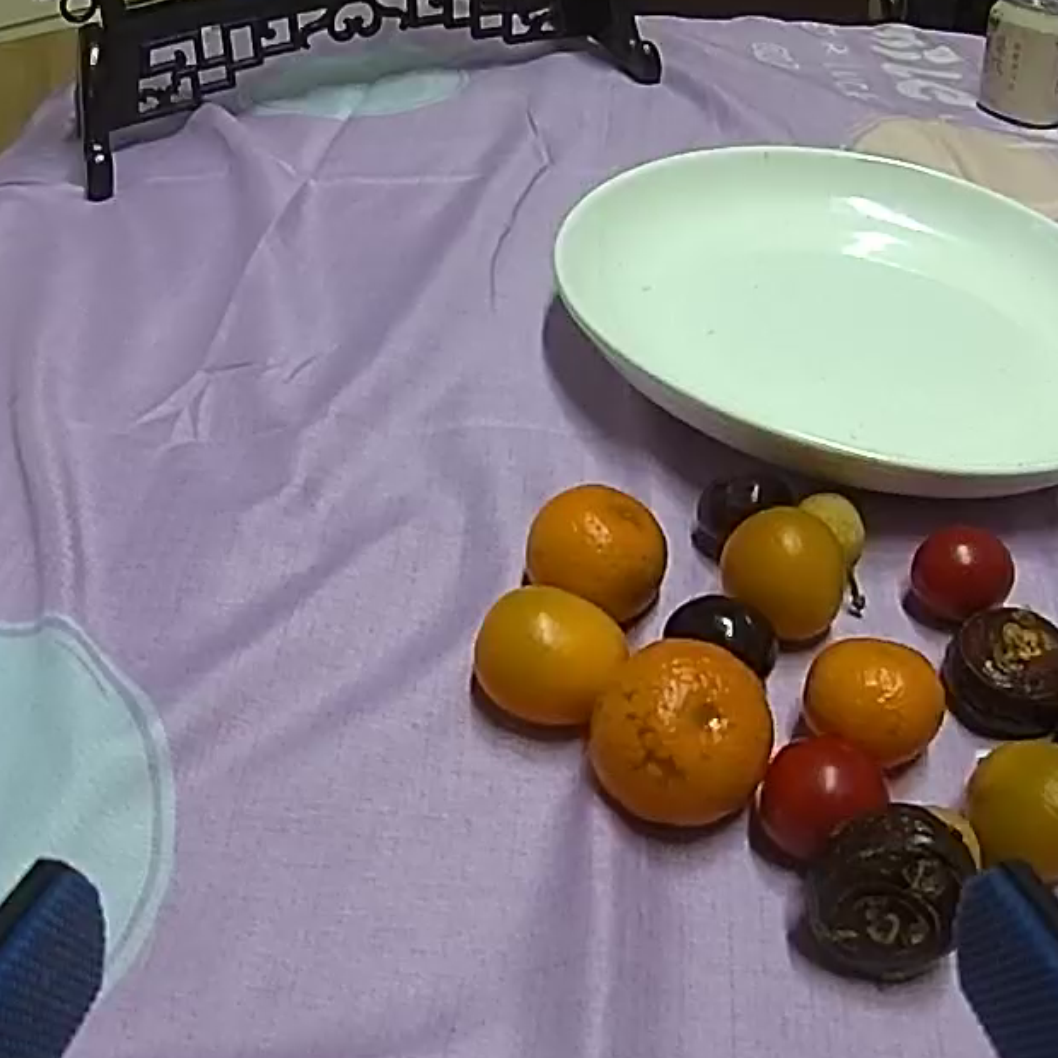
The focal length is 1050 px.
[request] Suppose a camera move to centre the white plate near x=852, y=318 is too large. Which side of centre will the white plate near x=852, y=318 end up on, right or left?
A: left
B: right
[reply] A
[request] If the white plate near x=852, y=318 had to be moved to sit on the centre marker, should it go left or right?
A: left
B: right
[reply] A
